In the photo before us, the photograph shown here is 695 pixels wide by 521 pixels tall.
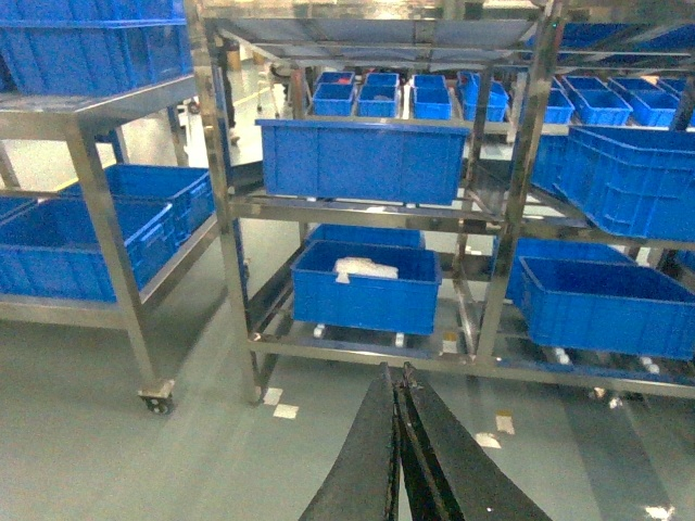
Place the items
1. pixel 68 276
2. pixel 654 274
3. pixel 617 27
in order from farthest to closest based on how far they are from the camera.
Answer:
pixel 654 274
pixel 68 276
pixel 617 27

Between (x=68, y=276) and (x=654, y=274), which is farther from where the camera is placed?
(x=654, y=274)

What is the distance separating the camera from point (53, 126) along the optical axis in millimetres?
893

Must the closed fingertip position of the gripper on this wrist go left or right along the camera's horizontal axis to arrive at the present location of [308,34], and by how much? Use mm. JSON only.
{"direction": "left", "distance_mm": 118}

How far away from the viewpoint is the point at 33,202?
137.2 cm

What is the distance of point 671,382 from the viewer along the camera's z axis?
3.702 feet

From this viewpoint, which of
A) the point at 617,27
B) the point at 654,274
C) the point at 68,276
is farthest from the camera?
the point at 654,274

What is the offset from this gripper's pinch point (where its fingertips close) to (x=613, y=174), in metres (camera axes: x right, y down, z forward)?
(0.477, -0.210, 0.731)

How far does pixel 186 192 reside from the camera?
57.65 inches

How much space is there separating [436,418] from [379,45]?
1.160 metres

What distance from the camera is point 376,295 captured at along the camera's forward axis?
48.56 inches

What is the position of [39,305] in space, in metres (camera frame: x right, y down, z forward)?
(-0.846, 0.088, 1.162)

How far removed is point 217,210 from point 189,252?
45.5cm

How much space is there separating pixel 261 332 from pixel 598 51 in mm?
1114

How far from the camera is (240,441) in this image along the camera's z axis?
125.1cm

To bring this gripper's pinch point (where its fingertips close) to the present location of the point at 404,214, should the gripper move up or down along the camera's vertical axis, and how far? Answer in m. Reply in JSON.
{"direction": "up", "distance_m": 0.150}

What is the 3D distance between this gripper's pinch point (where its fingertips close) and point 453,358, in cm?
112.8

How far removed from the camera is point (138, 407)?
4.433 feet

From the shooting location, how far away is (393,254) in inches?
58.98

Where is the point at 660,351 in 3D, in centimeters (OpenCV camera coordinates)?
(83.1, 21.6, 119.8)

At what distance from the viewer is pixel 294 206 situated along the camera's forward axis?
1.003 meters

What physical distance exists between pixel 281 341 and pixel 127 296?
409 mm

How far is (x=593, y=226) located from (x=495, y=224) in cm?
20.2

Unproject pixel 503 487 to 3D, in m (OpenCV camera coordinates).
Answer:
(0.022, 0.032, 0.066)

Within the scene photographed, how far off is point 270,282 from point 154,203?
44.3 cm

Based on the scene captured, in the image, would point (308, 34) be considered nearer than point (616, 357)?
Yes

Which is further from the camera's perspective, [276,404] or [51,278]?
[276,404]
